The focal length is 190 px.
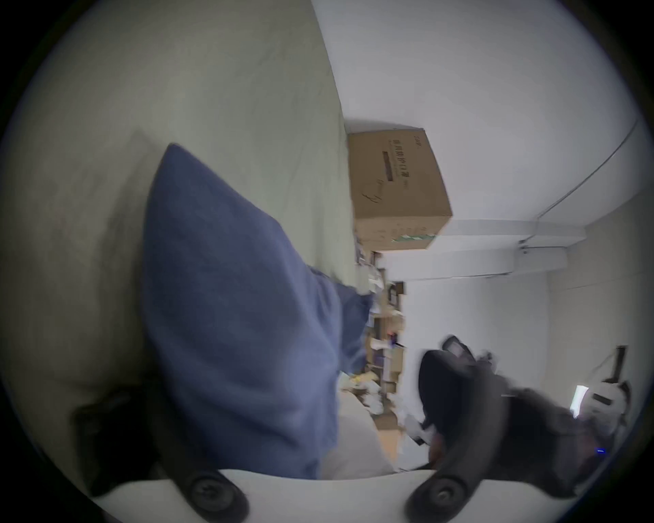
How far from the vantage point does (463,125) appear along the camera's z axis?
2.518 feet

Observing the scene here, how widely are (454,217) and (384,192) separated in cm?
169.3

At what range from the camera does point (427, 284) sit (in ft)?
11.167

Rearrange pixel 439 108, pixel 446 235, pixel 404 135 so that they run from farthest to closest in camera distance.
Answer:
pixel 446 235 → pixel 404 135 → pixel 439 108

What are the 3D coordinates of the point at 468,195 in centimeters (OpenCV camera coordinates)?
(138.4, -66.0, 149.5)

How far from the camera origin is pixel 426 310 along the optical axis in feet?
10.877

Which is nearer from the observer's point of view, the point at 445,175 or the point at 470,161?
the point at 470,161

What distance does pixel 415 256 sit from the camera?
346.7cm

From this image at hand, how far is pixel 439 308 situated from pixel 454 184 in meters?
2.663

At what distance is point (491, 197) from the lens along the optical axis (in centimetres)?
144.7

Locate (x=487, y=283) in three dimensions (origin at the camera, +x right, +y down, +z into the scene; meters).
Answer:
(3.278, 0.436, 3.058)

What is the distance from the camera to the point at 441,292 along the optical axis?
330.2 centimetres

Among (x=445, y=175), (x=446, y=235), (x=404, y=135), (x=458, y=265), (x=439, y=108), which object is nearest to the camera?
(x=439, y=108)

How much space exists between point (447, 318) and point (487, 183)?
2767 millimetres

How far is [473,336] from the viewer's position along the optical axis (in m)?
2.948

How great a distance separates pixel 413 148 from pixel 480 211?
61.72 inches

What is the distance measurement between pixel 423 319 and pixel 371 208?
10.468ft

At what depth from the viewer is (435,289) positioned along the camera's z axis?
3.345 metres

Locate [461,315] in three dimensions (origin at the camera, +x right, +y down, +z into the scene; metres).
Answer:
(2.620, 1.042, 3.106)

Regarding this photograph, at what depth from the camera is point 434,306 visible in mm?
3291

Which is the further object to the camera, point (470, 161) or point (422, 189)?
point (470, 161)

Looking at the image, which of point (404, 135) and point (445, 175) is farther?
point (445, 175)

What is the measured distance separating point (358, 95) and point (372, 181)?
0.465 m
